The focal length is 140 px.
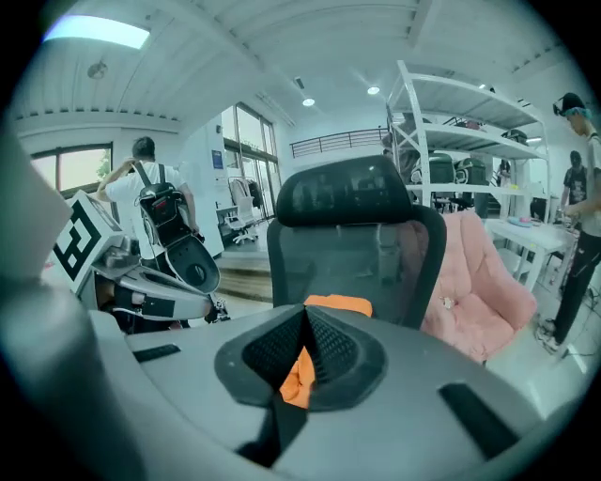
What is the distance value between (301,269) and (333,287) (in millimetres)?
122

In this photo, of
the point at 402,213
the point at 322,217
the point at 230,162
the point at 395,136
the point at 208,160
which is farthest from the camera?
the point at 230,162

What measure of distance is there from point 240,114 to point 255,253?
14.468 feet

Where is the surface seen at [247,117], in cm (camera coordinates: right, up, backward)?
(-187.3, 389.0, -365.2)

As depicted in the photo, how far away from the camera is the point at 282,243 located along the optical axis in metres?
0.495

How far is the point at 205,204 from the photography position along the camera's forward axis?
220.1 cm

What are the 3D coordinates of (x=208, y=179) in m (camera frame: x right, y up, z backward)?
(-1.917, 1.132, -2.413)

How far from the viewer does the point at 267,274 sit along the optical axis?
1.778 meters

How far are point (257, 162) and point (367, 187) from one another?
16.343ft

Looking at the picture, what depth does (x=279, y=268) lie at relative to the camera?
1.632ft

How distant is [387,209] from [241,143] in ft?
15.405

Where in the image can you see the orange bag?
(337,305)

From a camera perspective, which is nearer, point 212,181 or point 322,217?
point 322,217

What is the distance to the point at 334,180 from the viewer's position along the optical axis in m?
0.355

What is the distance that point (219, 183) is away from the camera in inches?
106.46

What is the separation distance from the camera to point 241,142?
353.8 centimetres

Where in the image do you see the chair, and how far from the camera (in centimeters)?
(357, 245), 39.9 centimeters

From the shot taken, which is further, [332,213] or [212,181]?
[212,181]

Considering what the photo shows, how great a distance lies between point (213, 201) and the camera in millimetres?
2526
